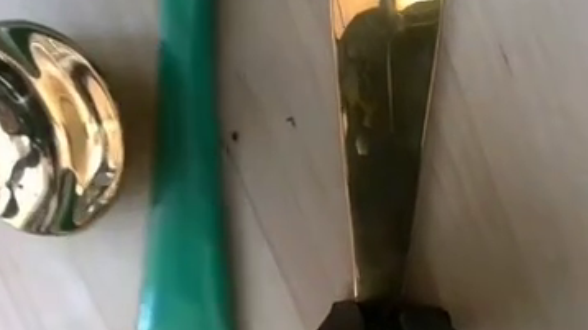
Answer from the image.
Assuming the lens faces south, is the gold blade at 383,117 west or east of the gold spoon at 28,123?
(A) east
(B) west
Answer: B
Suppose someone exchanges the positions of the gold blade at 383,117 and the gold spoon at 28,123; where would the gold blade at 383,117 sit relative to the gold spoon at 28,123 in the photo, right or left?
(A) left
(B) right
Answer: A
